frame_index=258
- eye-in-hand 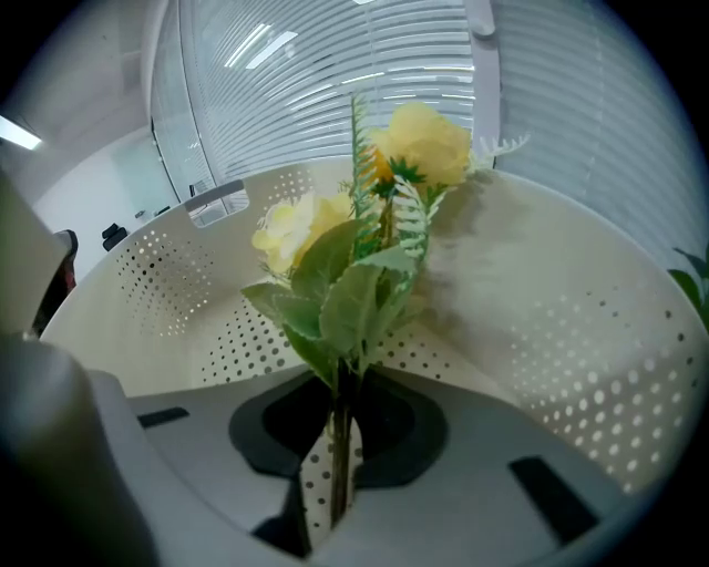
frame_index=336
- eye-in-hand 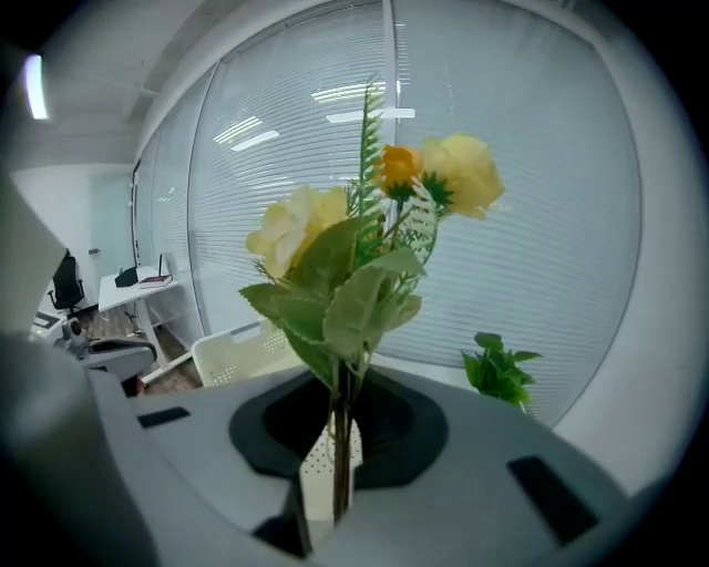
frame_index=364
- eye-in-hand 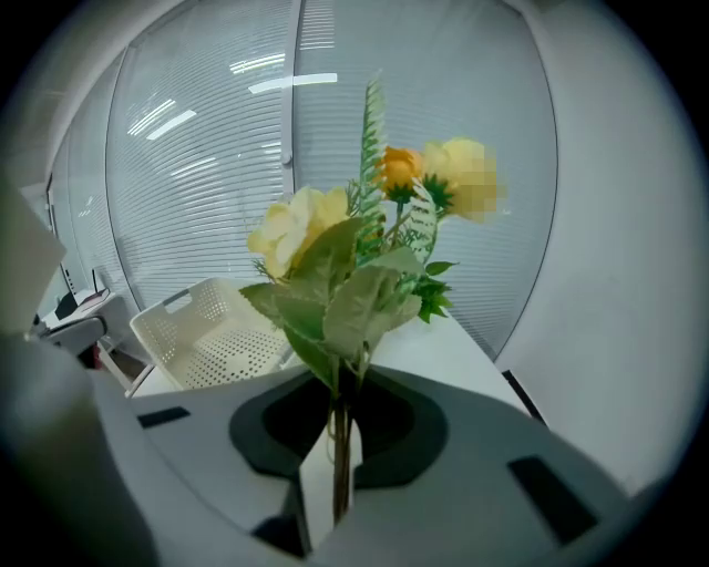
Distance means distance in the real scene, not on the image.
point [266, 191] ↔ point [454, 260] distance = 25 inches.
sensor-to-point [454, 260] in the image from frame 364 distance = 20 inches.
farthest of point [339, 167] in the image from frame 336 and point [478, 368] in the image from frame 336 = Point [339, 167] in the image from frame 336.
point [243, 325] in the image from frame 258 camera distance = 7 inches.
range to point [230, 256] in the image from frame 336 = 26 inches.
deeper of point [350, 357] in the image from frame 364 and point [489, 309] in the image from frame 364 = Point [489, 309] in the image from frame 364.
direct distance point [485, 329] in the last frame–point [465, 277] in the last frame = 14 inches.
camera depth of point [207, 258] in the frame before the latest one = 28 inches.
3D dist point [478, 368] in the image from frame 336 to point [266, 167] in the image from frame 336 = 33 inches.
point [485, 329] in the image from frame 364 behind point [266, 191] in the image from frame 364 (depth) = 9 inches.
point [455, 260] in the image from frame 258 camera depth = 4 inches.
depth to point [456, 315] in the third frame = 24 inches.
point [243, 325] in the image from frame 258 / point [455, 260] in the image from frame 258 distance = 9 inches.
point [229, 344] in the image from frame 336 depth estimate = 12 inches.
